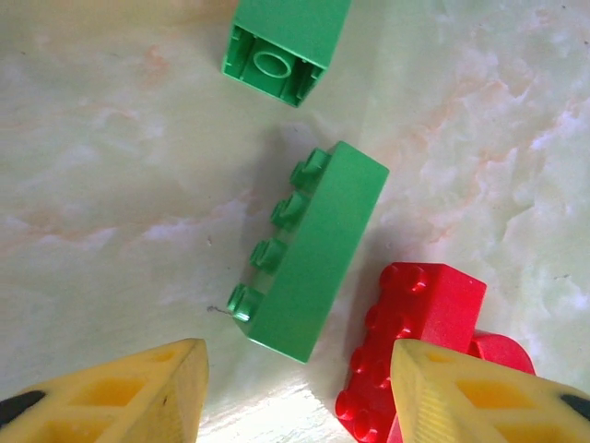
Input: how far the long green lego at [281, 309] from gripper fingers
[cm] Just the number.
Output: 1.0
